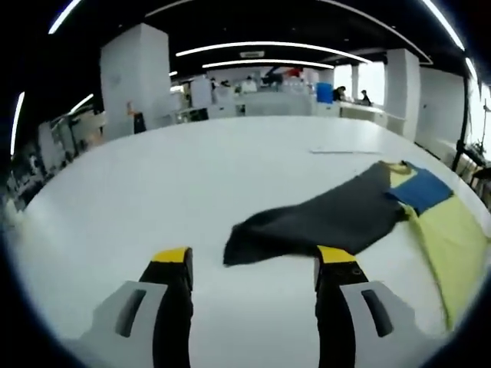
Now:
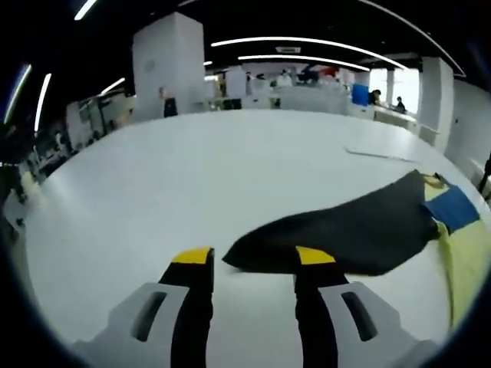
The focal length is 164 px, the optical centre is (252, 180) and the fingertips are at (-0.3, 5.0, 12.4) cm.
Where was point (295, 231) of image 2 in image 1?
[264, 225]
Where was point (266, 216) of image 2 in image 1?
[238, 215]
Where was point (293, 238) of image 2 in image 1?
[264, 231]
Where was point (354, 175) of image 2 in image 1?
[320, 172]
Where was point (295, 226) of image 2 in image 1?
[265, 221]
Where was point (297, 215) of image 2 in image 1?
[266, 211]
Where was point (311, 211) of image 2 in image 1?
[278, 208]
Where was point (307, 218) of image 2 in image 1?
[274, 213]
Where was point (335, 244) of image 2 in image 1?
[306, 234]
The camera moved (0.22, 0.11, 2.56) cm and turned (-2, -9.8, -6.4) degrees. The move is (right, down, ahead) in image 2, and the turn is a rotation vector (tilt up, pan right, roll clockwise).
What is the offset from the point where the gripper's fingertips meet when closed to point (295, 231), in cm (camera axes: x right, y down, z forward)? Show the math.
Match in image 1: (264, 225)
Lens distortion: small
With the camera's turn undone = (264, 225) rotated by (2, 9.8, 6.4) degrees = (288, 223)
Shift in y = 223 − 231 = -8 px, too small to triangulate
Estimated depth ≈ 16.6 cm
Right of the camera ≈ 4.7 cm
Down from the camera ≈ 5.4 cm
From the fingertips = (right, down, depth) − fingertips = (4.7, 5.4, 16.6) − (-0.3, 5.0, 12.4) = (5.0, 0.4, 4.2) cm
Between the fingers? no
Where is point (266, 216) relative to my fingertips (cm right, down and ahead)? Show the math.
Match in image 1: (238, 215)
Lens distortion: small
With the camera's turn undone = (238, 215) rotated by (2, 9.8, 6.4) degrees = (263, 209)
Shift in y = 209 − 216 = -7 px, too small to triangulate
Estimated depth ≈ 20.4 cm
Right of the camera = (x − centre x) × depth / focal length = (266 − 252) × 20.4 / 164 = 1.7 cm
Down from the camera = (y − centre y) × depth / focal length = (216 − 180) × 20.4 / 164 = 4.5 cm
From the fingertips = (right, down, depth) − fingertips = (1.7, 4.5, 20.4) − (-0.3, 5.0, 12.4) = (2.0, -0.5, 8.0) cm
Between the fingers? no
